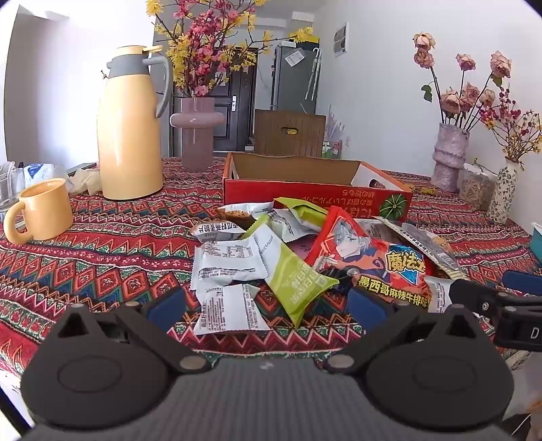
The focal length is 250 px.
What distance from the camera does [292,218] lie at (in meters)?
0.302

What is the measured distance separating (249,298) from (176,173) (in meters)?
0.511

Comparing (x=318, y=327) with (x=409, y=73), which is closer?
(x=318, y=327)

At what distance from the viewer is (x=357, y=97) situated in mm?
1778

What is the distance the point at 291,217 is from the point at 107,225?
0.937 feet

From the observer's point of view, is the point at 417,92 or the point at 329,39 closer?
the point at 417,92

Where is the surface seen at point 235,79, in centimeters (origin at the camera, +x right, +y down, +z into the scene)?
(-61.8, -281.6, 425.9)

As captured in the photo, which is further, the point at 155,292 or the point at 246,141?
the point at 246,141

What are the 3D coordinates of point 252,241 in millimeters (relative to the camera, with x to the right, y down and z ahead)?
(-17, 17, 290)

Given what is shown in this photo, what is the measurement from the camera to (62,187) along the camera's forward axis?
0.303 metres

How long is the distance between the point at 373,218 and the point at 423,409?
0.405 metres

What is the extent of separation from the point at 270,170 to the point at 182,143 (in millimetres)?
257

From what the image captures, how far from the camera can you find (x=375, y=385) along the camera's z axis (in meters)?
0.046

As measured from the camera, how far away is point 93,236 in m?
0.315

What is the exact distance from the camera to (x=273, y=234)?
277 millimetres

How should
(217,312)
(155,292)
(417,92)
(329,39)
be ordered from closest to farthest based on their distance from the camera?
1. (217,312)
2. (155,292)
3. (417,92)
4. (329,39)

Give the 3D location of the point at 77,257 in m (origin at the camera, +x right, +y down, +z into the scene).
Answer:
(-0.248, 0.041, 0.259)

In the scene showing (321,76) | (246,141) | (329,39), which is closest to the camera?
(329,39)

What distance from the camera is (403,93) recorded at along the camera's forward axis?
45.89 inches

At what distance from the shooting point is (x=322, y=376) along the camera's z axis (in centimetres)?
5.2

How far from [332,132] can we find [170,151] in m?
2.266

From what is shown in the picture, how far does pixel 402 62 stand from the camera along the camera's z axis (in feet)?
3.623

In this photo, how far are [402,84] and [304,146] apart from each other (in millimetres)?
723
